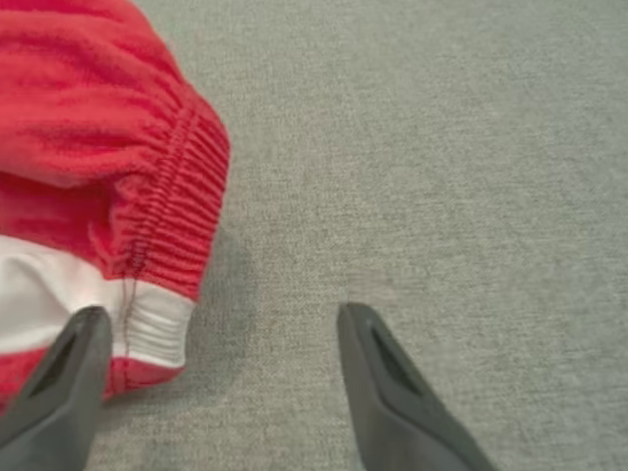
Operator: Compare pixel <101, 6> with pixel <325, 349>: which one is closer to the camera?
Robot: pixel <101, 6>
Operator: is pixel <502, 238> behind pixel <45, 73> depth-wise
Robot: yes
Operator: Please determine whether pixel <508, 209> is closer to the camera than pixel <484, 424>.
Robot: no
